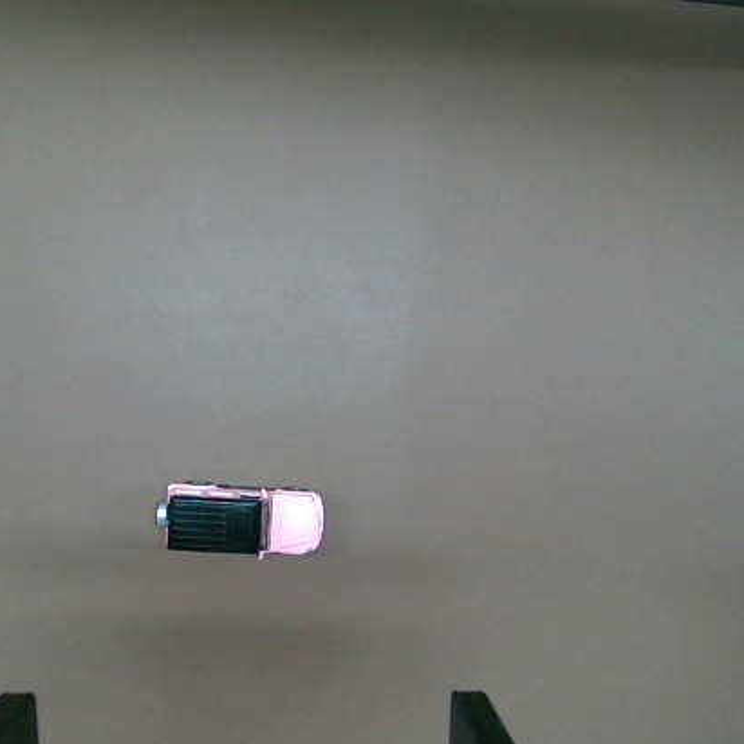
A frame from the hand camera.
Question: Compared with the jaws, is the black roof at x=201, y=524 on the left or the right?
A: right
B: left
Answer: B: left

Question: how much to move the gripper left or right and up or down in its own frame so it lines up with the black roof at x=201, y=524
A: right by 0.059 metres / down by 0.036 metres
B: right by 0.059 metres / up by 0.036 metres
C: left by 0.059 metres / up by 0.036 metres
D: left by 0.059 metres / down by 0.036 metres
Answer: D: left by 0.059 metres / down by 0.036 metres

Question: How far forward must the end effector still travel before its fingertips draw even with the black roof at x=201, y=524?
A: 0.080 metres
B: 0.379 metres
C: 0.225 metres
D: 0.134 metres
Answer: B: 0.379 metres

